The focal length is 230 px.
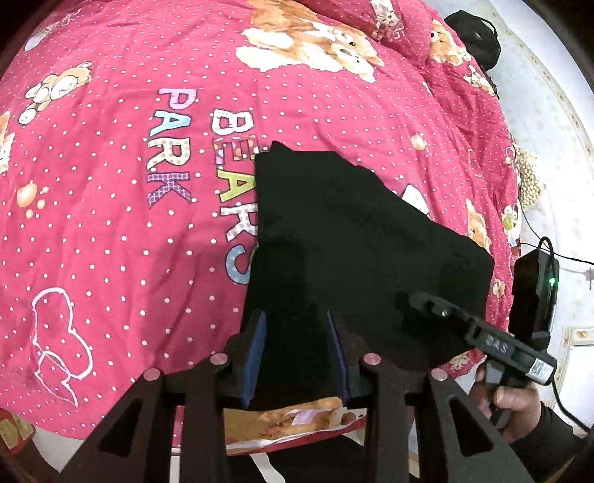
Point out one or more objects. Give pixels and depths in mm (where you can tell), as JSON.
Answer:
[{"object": "pink bear-print bedspread", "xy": [111, 186], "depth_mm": 120}, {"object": "white wall", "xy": [557, 149]}]

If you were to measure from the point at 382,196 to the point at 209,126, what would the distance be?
169 mm

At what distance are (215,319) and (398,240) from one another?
0.609 ft

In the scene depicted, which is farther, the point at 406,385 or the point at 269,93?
the point at 269,93

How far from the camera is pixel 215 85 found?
0.158 meters

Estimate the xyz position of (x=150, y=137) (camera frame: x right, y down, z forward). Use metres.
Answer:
(-0.109, -0.089, 0.132)

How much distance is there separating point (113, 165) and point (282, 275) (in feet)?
0.518

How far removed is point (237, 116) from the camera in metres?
0.168

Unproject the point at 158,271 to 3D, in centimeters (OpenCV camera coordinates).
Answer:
(-8.8, 1.1, 13.0)

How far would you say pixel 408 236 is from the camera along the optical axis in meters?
0.223

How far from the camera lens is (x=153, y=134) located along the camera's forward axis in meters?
0.133

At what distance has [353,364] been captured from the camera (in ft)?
0.246

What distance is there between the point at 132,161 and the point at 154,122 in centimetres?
3.8

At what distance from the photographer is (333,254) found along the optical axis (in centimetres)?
18.3

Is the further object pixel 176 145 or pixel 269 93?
pixel 269 93

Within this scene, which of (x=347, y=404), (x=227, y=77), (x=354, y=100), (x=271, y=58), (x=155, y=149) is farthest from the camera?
(x=354, y=100)

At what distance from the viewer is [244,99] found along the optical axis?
17.2 cm

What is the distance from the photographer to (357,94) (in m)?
0.236
